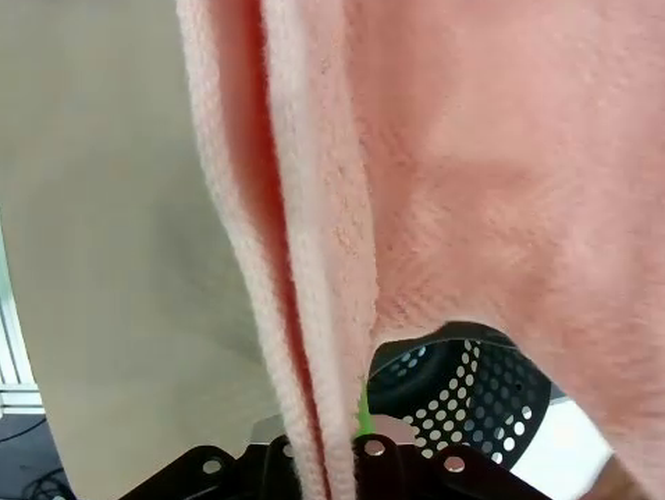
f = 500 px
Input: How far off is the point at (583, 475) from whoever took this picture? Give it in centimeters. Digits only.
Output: 90.2
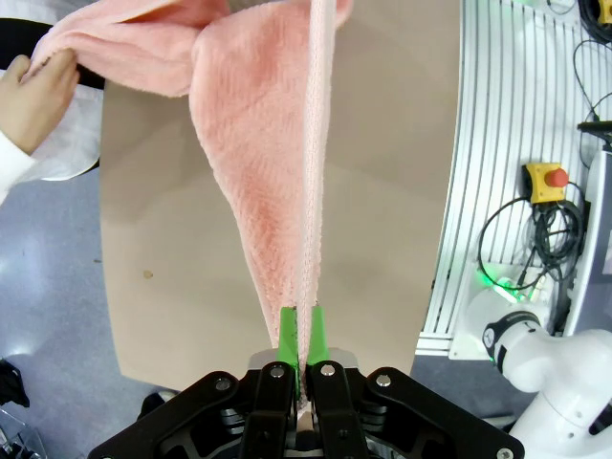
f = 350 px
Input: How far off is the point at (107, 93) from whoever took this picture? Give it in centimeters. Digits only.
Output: 50.7
